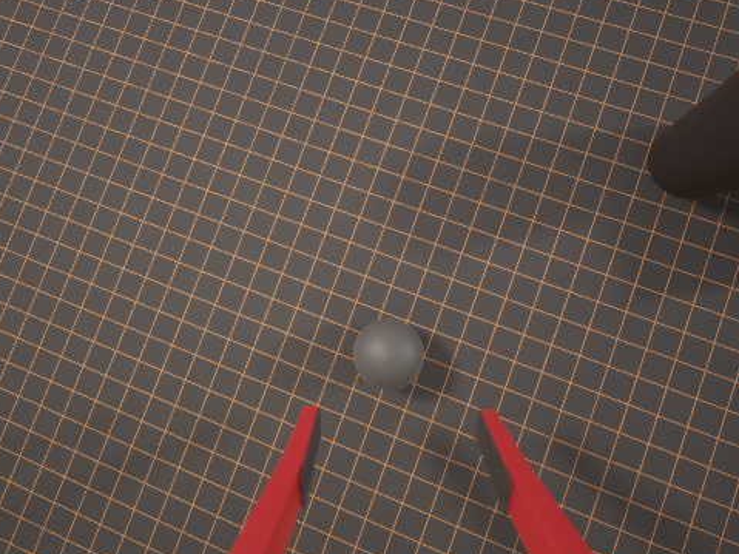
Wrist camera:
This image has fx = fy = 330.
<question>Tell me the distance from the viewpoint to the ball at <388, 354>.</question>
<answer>17 cm</answer>
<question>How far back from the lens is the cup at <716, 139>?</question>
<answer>16 cm</answer>
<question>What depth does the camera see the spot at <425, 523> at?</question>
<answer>20 cm</answer>
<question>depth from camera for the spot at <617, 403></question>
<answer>20 cm</answer>
